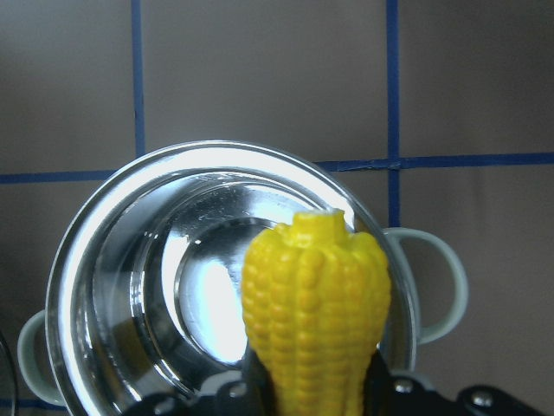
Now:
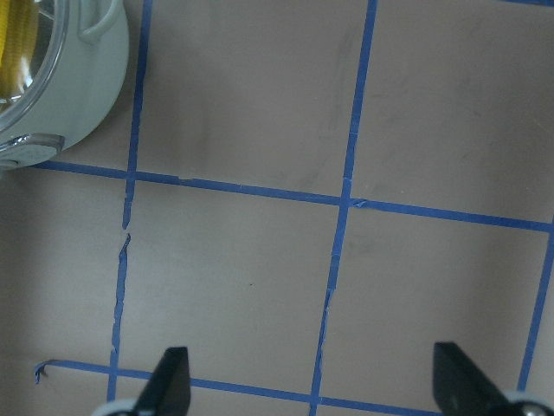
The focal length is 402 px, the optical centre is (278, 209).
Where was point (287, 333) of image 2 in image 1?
out of view
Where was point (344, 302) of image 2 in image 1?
out of view
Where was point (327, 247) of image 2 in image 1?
out of view
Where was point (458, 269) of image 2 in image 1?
out of view
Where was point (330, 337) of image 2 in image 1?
out of view
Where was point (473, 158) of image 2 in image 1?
out of view
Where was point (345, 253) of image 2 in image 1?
out of view
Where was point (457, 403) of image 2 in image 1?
on the gripper
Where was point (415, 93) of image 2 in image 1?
out of view
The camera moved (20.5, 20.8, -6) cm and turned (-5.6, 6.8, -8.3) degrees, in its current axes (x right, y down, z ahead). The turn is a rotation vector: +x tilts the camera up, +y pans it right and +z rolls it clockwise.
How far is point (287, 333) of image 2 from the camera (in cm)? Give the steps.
Match in image 1: out of view, so can't triangulate
Depth by eye ≈ 47.2 cm
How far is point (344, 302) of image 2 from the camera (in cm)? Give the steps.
Match in image 1: out of view, so can't triangulate
Depth by eye ≈ 46.4 cm
